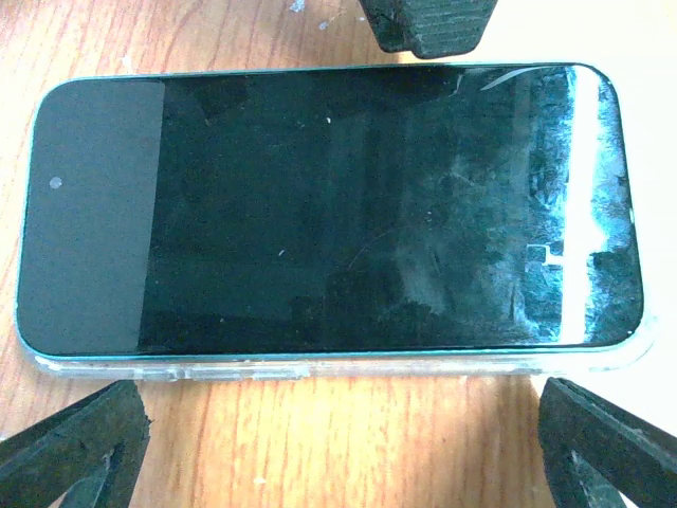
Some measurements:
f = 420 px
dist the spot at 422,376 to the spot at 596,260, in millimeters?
48
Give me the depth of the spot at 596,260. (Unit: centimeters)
9.4
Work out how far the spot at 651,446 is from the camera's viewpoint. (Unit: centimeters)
6.2
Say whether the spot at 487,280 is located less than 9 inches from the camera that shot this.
Yes
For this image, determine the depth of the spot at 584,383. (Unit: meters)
0.098
